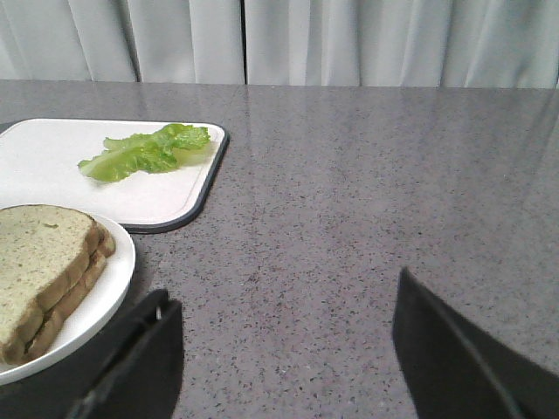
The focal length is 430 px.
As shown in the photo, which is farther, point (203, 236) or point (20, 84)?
point (20, 84)

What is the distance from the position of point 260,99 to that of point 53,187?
35.5cm

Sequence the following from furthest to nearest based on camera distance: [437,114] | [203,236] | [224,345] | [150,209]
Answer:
1. [437,114]
2. [150,209]
3. [203,236]
4. [224,345]

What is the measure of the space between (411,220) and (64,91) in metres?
0.62

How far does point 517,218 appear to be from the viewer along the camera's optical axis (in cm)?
43.2

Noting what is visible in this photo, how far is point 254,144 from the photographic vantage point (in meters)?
0.58

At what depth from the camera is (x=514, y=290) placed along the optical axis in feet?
1.15

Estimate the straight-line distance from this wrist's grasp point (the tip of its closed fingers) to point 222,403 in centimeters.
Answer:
18.7

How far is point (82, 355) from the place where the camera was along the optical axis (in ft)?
0.27

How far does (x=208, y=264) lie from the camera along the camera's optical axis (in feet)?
1.24

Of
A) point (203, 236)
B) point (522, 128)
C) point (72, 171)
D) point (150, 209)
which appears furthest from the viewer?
point (522, 128)

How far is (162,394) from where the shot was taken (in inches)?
3.96

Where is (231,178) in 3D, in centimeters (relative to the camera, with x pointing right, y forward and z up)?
(-5.3, 50.2, 2.4)

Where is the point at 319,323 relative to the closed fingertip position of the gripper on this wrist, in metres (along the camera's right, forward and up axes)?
(0.029, 0.208, -0.061)

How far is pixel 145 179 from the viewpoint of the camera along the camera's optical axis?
0.49 meters

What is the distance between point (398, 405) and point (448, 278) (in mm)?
131

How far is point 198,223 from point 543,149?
0.45 meters

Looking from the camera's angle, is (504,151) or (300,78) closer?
(504,151)

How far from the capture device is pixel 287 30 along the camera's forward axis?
0.72 meters

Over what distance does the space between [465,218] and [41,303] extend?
38.0cm

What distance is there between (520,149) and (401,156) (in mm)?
156

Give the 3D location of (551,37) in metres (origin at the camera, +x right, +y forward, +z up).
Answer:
(0.444, 0.699, 0.262)

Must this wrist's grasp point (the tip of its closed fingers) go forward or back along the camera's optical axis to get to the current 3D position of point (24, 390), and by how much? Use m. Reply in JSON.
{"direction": "back", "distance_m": 0.046}

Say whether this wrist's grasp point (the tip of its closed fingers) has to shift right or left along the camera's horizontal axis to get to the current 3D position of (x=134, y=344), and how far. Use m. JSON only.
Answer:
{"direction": "left", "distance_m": 0.031}

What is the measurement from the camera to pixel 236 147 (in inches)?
22.43

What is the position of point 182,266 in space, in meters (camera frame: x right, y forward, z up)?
(-0.083, 0.377, -0.059)

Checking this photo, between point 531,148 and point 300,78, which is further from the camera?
point 300,78
